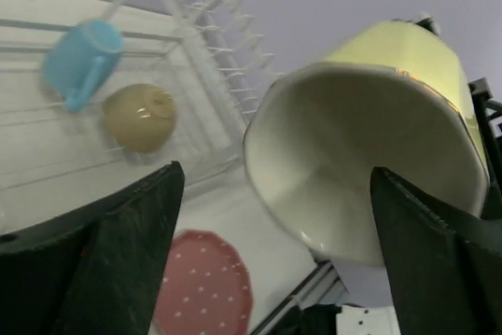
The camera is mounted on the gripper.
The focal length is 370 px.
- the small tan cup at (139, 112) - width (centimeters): 10.2
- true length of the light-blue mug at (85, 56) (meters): 0.123
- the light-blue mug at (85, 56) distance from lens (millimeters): 483
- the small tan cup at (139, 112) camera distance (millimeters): 550
